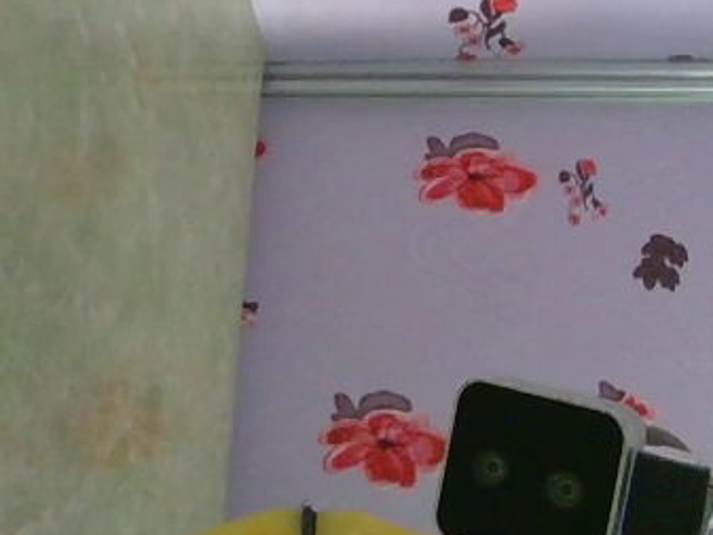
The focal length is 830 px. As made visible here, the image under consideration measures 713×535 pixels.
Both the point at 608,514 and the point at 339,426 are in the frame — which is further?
the point at 339,426

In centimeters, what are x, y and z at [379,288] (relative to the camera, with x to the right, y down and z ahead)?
(2.2, 2.0, 81.0)

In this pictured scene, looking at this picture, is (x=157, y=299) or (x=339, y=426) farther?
(x=339, y=426)

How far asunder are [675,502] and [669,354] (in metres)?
0.633

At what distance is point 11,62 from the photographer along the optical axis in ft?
0.985

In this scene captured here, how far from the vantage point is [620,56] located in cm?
83.1

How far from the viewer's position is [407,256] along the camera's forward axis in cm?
81.8

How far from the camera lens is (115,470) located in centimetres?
42.7

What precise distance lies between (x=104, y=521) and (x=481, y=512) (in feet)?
0.912

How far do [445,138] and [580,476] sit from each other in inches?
26.89

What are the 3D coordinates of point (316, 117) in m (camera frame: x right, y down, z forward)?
(-0.042, -0.157, 0.861)

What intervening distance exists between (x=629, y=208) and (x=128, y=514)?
57.0 cm

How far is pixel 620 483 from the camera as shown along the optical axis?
0.613 feet

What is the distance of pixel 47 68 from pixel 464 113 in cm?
57.8

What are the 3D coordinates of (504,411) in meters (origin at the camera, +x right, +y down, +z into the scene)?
(0.034, 0.033, 0.195)

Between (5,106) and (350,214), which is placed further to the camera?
(350,214)

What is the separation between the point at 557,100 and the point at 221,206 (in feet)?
1.272

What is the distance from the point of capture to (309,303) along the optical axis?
0.809 metres

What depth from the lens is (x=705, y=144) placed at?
0.834 metres

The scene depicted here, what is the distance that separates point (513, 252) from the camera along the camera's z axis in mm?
814

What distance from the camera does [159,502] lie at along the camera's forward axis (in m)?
0.513

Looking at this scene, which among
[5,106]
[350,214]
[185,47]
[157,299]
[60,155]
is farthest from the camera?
[350,214]

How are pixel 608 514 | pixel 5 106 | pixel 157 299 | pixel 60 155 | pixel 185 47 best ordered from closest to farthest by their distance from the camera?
pixel 608 514 < pixel 5 106 < pixel 60 155 < pixel 157 299 < pixel 185 47
